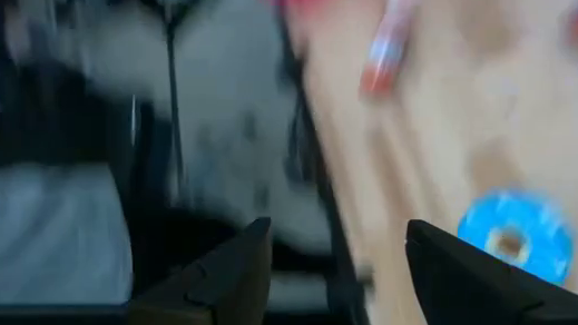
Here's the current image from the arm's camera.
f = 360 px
(1) Estimate how far from the lens the spot at (194, 295) is. (in cm) Use a full sentence.
Solution: The distance between the lens and the spot at (194, 295) is 6.3 cm.
(2) Next: the spot at (374, 42) or the spot at (292, 22), which is closer to the camera? Use a full sentence.
Solution: Between the spot at (374, 42) and the spot at (292, 22), the one that comes first in depth is the spot at (374, 42).
(3) How far is the spot at (429, 308) from where the picture was taken in cm? Use a full sentence.
Solution: Seen from the camera, the spot at (429, 308) lies at a depth of 8.7 cm.
(4) dist the spot at (194, 295) to the spot at (258, 308) in cm? Use a full sentence.
Solution: The distance of the spot at (194, 295) from the spot at (258, 308) is about 3.1 cm.
(5) What's the camera depth reading for the spot at (529, 234) in cm? Use a full sentence.
Solution: In camera coordinates, the spot at (529, 234) has a depth of 26.2 cm.
(6) Need to know the nearer one: the spot at (391, 204) or the spot at (258, 308). Use a full sentence.
Solution: Of the spot at (391, 204) and the spot at (258, 308), nearest the camera position is the spot at (258, 308).
(7) Using depth, how far is the spot at (292, 22) from the spot at (374, 42) in cm? Use a full sentence.
Solution: The 3D distance between the spot at (292, 22) and the spot at (374, 42) comes to 18.8 cm.
